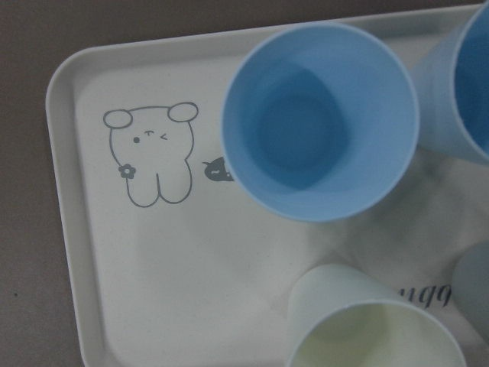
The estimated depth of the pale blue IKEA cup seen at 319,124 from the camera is 21.7 cm.
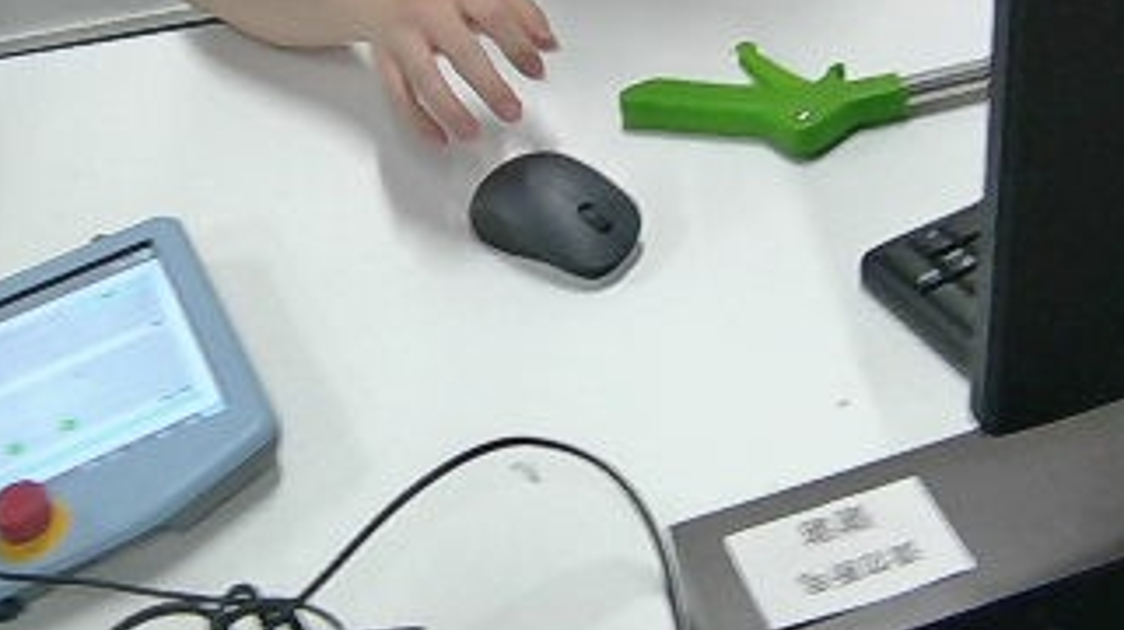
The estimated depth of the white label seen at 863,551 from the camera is 60.5 cm.
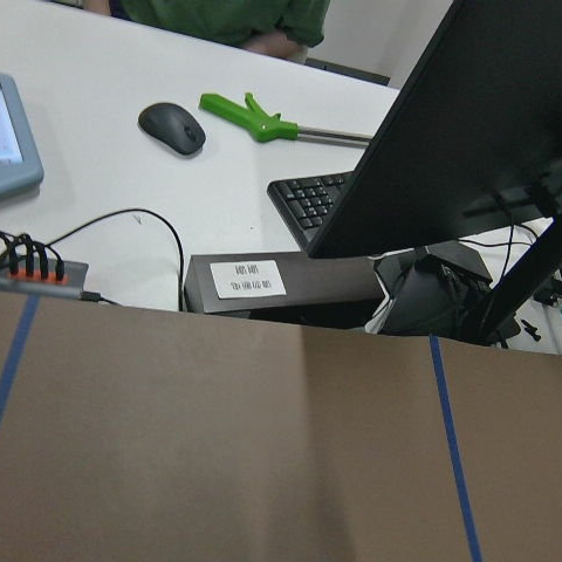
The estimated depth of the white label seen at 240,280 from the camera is 60.7 cm.
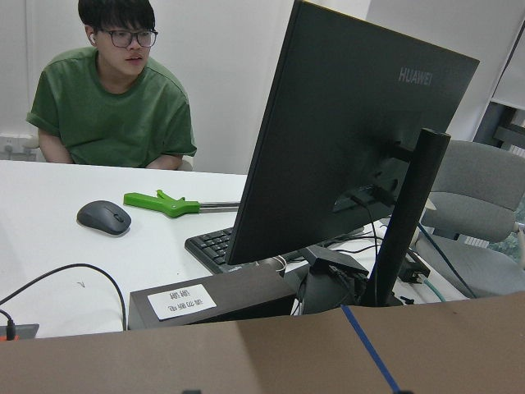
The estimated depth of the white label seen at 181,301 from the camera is 50.7 cm.
